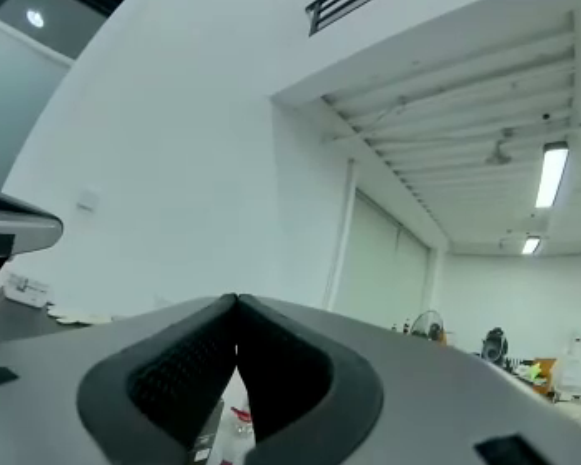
I'd like to know how much farther the point at column 412, row 188 is than the point at column 200, row 29 from where the camera is. Answer in m. Digits only.

2.16

camera to the point at column 387, row 274 distance pls
Answer in m. Digits only.

3.57

Determine the distance from the point at column 133, row 110 to the point at column 158, row 288. Answer in m. Digits only.

0.95

What depth would a depth sensor at the camera report for the point at column 133, row 110 in m? Digits only.

1.01

Estimate the camera's range to the point at column 377, row 215. Answer in m. Digits only.

3.31

Quick one: depth of the point at column 158, row 288 in m? Digits only.

1.21

The point at column 219, row 47 — depth in m? Digits only.

1.32

